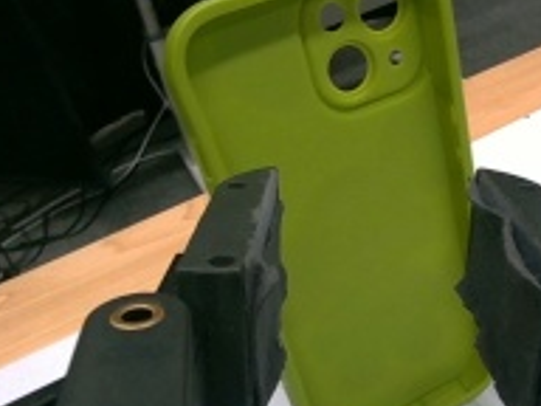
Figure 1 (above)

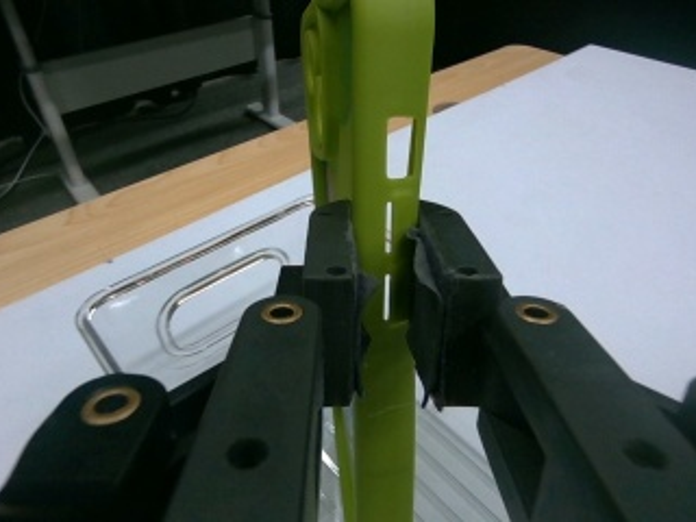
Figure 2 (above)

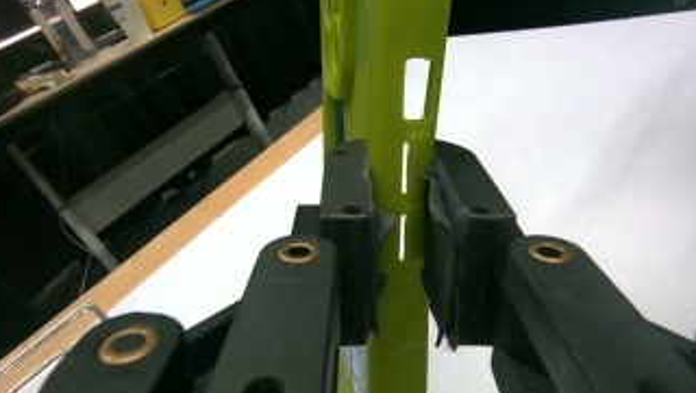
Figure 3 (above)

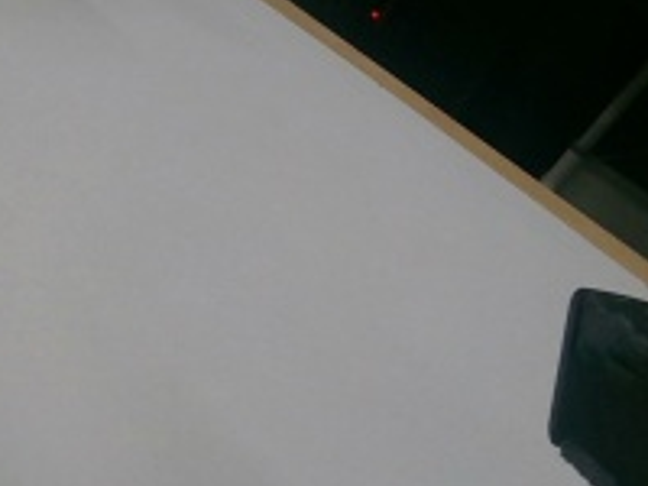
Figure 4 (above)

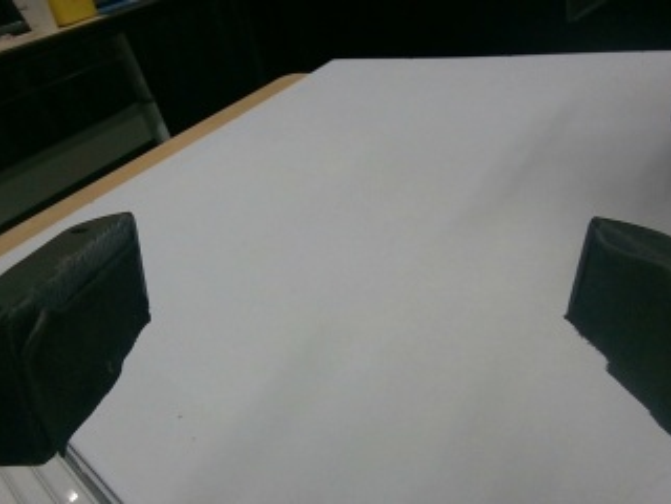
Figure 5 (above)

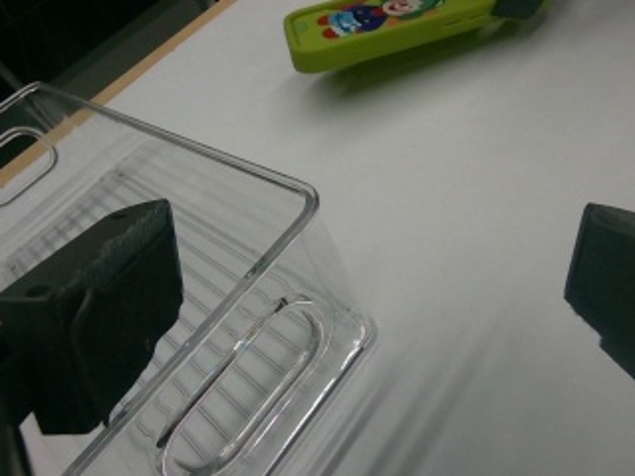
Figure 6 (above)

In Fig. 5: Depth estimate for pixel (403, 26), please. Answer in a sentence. The depth of pixel (403, 26) is 111.1 centimeters.
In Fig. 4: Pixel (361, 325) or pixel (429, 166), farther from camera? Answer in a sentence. Given pixel (361, 325) and pixel (429, 166), the farther one from the lens is pixel (429, 166).
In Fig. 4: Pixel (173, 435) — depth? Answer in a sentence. The estimated depth of pixel (173, 435) from the camera is 18.4 centimeters.
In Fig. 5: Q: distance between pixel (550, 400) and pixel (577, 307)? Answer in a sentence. The distance from pixel (550, 400) to pixel (577, 307) is 11.6 centimeters.
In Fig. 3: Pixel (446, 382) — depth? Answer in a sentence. Along the camera's viewing axis, pixel (446, 382) is 23.6 centimeters out.
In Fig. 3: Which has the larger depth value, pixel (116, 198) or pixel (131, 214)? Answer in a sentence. When pixel (116, 198) and pixel (131, 214) are compared by camera distance, the farther is pixel (131, 214).
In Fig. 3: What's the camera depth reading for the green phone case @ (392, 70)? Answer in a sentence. The camera is separated from the green phone case @ (392, 70) by 9.1 centimeters.
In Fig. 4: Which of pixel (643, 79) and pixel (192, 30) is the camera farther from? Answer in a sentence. Of the pair pixel (643, 79) and pixel (192, 30), the one farther out is pixel (643, 79).
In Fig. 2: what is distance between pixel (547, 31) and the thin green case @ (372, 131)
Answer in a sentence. The distance separating pixel (547, 31) and the thin green case @ (372, 131) is roughly 123.8 centimeters.
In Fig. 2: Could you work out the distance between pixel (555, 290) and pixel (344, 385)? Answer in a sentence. A straight line from pixel (555, 290) to pixel (344, 385) would be 20.0 centimeters long.
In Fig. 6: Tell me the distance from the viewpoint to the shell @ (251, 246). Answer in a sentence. The distance between the camera and the shell @ (251, 246) comes out to 22.0 centimeters.
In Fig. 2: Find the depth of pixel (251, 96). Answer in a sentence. In camera coordinates, pixel (251, 96) has a depth of 197.3 centimeters.
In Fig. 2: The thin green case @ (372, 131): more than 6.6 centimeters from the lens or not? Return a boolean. true
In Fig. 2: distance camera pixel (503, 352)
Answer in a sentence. Pixel (503, 352) sits 7.4 centimeters from the camera.
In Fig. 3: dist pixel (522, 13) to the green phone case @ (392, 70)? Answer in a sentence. The Euclidean distance from pixel (522, 13) to the green phone case @ (392, 70) measures 109.8 centimeters.
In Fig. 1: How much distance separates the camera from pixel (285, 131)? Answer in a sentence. Measured from the camera, pixel (285, 131) is 16.3 centimeters away.
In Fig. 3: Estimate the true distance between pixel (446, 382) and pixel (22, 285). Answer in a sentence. Pixel (446, 382) and pixel (22, 285) sit about 183.0 centimeters from each other.
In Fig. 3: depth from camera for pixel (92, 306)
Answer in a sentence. Looking through the camera, pixel (92, 306) is about 43.3 centimeters away.
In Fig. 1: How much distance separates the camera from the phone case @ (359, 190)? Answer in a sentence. Along the camera's viewing axis, the phone case @ (359, 190) is 17.6 centimeters out.
